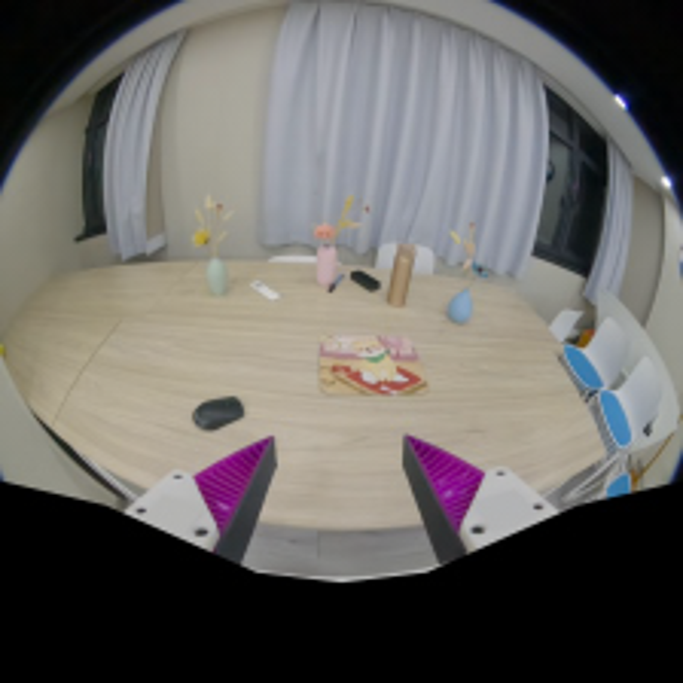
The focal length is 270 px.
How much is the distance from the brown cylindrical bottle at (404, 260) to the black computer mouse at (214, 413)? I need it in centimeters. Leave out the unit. 67.3
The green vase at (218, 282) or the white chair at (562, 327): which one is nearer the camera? green vase
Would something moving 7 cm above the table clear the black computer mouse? yes
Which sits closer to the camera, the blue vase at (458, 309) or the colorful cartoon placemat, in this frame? colorful cartoon placemat
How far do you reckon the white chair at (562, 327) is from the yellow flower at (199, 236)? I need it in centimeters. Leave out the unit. 190.8
